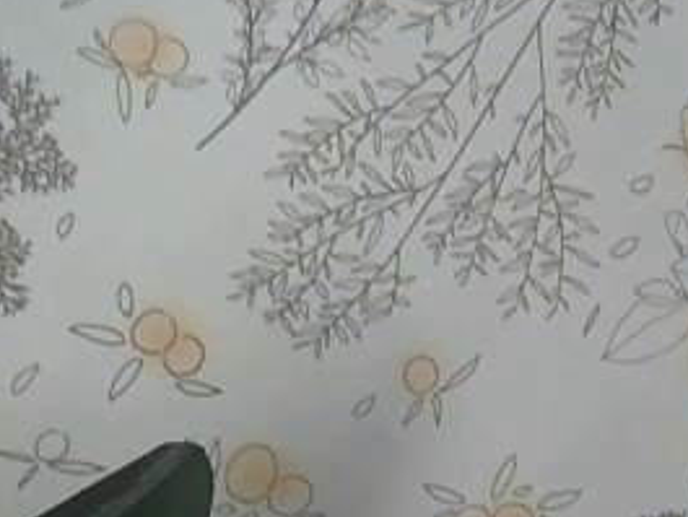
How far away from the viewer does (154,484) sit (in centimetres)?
12.8

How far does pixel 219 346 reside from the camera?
22.3 centimetres

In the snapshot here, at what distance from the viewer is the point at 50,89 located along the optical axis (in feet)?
0.727

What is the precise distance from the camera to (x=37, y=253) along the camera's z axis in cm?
21.9

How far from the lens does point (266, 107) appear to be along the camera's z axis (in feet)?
0.745

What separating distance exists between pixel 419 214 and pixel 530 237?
0.027 meters

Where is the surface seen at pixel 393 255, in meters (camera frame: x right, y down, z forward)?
(0.011, 0.000, 0.229)

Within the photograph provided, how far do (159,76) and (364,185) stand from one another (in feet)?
0.160

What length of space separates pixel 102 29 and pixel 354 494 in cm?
11.3

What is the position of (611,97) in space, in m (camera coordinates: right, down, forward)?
(0.063, -0.038, 0.238)

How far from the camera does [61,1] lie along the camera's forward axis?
0.732ft

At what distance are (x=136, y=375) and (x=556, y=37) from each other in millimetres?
121

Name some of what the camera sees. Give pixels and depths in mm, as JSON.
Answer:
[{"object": "flowered tablecloth", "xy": [427, 105], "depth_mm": 232}]

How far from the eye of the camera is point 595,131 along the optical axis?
0.776 feet

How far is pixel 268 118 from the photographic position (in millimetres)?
227
